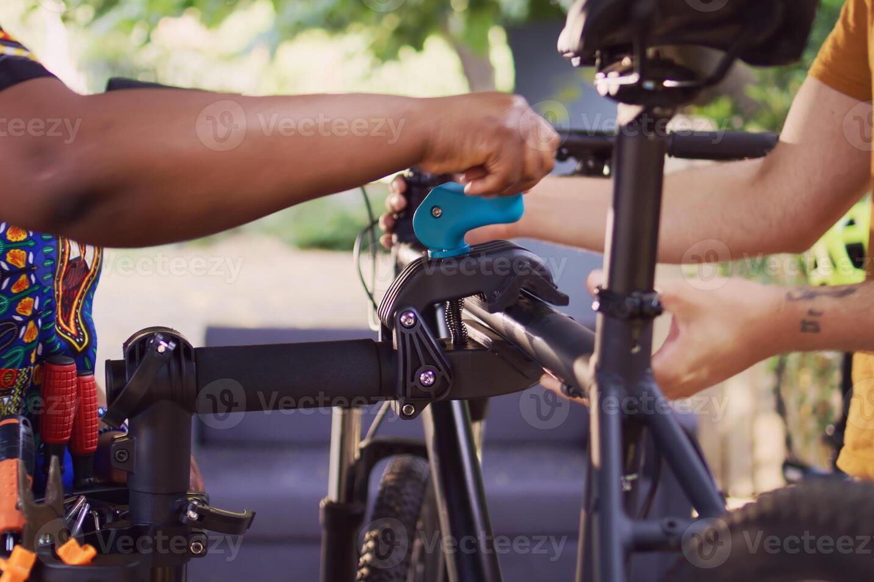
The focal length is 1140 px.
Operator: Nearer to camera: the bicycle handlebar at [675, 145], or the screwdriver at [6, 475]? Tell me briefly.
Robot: The screwdriver, I think.
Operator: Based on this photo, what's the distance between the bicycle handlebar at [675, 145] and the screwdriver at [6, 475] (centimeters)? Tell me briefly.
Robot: They're about 95 cm apart.
